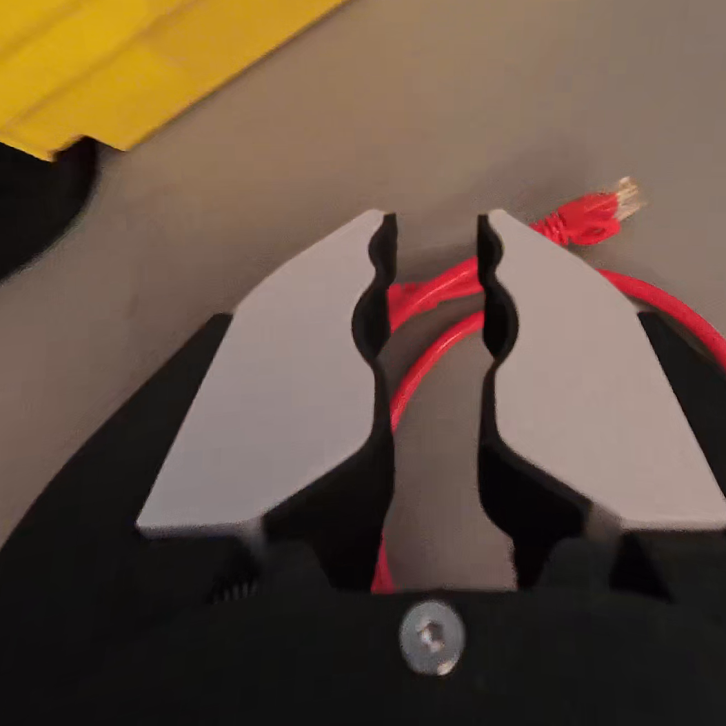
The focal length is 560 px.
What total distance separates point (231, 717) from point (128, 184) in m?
0.264

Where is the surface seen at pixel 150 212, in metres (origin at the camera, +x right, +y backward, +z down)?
(-0.096, -0.263, -0.074)

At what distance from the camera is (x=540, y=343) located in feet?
0.285

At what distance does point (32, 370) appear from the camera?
274mm

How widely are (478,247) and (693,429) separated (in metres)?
0.066

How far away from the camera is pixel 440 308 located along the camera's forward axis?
8.28 inches

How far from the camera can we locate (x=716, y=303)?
0.175 metres

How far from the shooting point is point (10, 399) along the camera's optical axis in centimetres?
27.5

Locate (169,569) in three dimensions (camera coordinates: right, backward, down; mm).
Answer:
(-20, -69, 20)

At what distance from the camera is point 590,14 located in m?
0.197

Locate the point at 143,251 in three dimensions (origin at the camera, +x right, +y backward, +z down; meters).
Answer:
(-0.097, -0.262, -0.055)

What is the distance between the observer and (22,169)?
0.882 ft

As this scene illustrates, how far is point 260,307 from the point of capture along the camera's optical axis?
0.328ft

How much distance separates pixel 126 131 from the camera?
258mm
